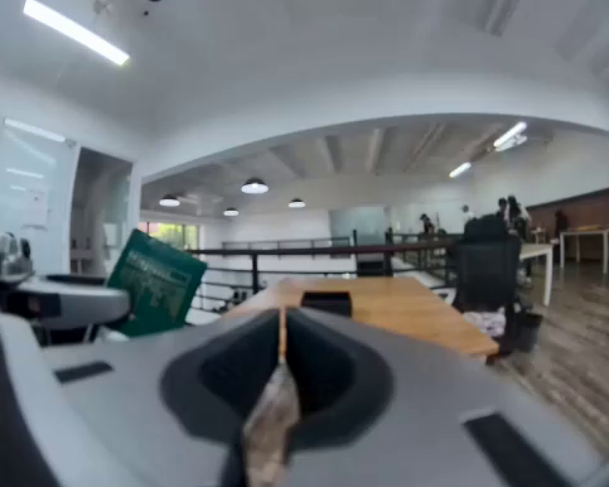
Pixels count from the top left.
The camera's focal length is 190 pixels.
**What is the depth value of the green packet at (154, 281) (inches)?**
6 in.

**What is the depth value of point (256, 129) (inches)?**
71 in.

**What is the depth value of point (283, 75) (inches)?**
68 in.

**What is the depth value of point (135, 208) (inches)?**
88 in.

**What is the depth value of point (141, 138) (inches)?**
89 in.

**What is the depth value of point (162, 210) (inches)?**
205 in.

